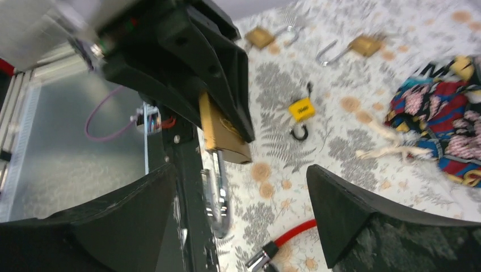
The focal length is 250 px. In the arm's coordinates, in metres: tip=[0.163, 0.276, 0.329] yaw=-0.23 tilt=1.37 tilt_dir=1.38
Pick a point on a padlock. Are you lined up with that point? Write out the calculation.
Padlock: pixel (223, 137)
Spot straight below the gripper: (279, 235)
Offset right in the image ≈ -0.018 m
Offset up in the image ≈ 0.032 m
Image right, in the arm's axes = (cos(yaw), sin(yaw)) = (cos(-0.23), sin(-0.23)) = (0.974, -0.228)
Image up, in the arm's axes = (-sin(yaw), cos(yaw)) = (0.228, 0.974)
Move = offset right × image right + offset up × image up = -0.018 × (0.974, -0.228) + 0.032 × (0.228, 0.974) = (-0.010, 0.035) m
Target = tip + move = (0.163, 0.276) + (-0.010, 0.035) = (0.153, 0.311) m
Distance to move = √((-0.010)² + 0.035²) = 0.036 m
Lined up (within 0.02 m)? 0.036 ≥ 0.02, so no
